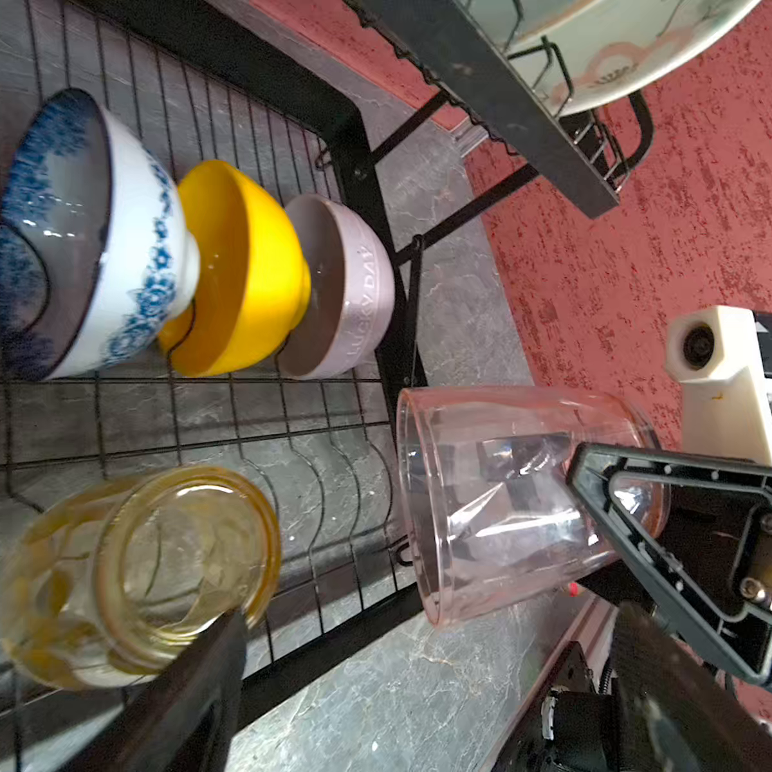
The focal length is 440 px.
> In a horizontally flipped copy of this photo, is the amber tumbler @ [137, 574] to the right or left of the pink tumbler @ [512, 500]?
right
> If the amber tumbler @ [137, 574] and the pink tumbler @ [512, 500] exchange spots in this image, where does the pink tumbler @ [512, 500] sit relative to the amber tumbler @ [137, 574], right or left?
left
